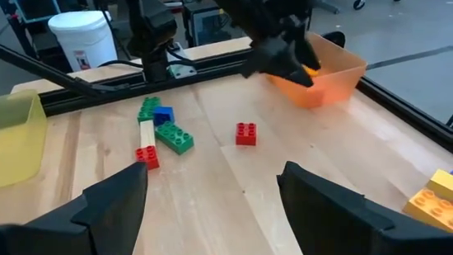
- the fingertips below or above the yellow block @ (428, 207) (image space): above
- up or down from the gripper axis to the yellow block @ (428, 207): down
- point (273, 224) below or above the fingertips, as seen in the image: below
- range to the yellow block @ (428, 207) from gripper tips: 0.32 meters
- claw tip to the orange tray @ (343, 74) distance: 0.44 meters
